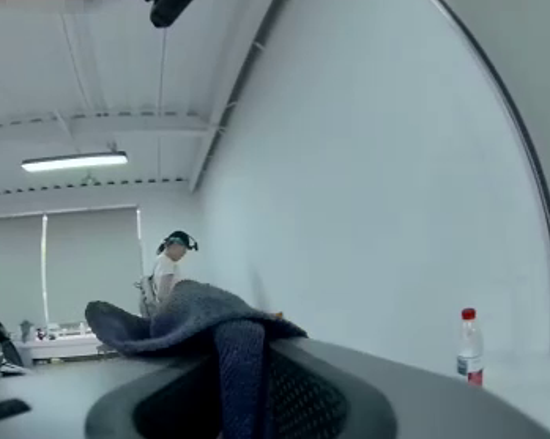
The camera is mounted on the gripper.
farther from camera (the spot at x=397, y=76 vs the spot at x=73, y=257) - the spot at x=73, y=257
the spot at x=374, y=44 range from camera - 74 cm
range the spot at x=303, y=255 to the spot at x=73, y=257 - 380 cm
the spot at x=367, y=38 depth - 76 cm
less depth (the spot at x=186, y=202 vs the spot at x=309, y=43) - the spot at x=309, y=43
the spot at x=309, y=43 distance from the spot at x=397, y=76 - 60 cm
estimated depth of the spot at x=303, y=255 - 128 cm
